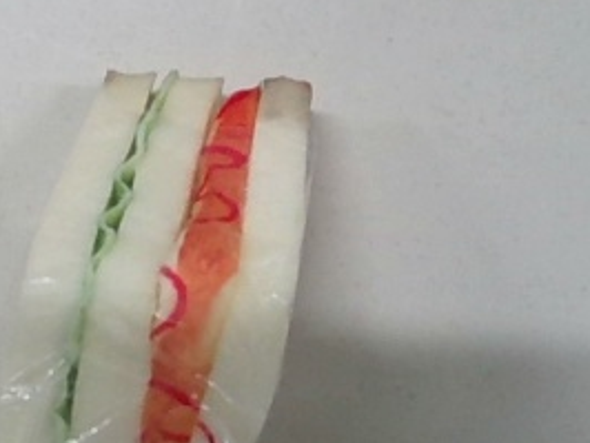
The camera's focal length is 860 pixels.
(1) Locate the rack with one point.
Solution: I can't spot any rack.
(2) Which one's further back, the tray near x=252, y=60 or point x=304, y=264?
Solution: I don't see any tray in this image.
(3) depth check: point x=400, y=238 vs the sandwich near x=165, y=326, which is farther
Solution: Point x=400, y=238
